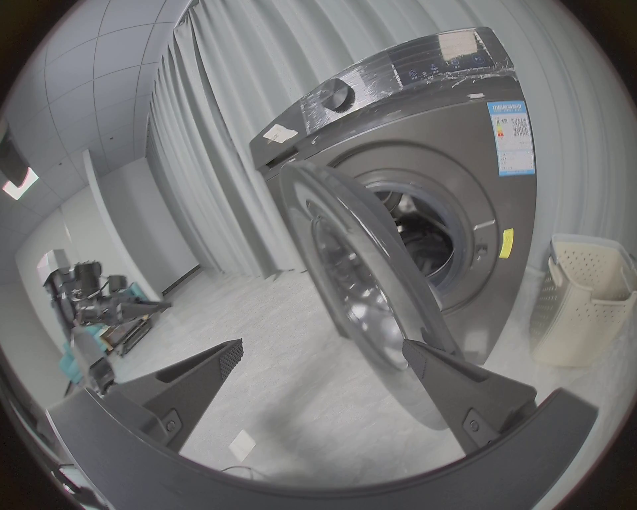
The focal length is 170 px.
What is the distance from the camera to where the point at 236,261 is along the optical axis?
1.62 meters

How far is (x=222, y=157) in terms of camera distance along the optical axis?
1.08 metres

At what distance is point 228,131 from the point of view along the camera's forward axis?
99.6 cm

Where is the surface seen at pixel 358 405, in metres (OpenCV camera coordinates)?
(0.134, 0.516, 0.463)

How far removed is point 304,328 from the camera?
894 millimetres

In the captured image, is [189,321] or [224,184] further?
[189,321]

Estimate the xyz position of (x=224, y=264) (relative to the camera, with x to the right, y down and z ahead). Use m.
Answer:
(-1.111, 0.109, 1.871)

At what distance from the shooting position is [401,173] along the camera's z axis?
10.70 inches

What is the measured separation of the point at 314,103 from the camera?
0.26m

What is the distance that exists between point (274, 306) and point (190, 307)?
4.639 feet

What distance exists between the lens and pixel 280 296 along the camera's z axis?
49.91 inches

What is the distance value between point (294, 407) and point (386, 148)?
2.765ft

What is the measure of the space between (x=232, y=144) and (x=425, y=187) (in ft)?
4.33

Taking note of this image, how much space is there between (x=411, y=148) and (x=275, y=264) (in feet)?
4.73

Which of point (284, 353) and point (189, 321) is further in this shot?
point (189, 321)

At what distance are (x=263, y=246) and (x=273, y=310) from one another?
22.75 inches

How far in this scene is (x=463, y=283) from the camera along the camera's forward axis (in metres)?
0.30

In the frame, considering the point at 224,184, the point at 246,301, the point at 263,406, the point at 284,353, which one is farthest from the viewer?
the point at 246,301

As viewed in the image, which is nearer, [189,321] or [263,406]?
[263,406]

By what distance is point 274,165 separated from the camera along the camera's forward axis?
40.7cm

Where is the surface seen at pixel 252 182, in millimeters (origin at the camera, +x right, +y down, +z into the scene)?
(-470, -517, 1127)

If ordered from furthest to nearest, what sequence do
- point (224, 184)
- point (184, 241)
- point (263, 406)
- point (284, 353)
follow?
point (184, 241), point (224, 184), point (284, 353), point (263, 406)

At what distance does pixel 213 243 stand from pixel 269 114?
148.6 cm
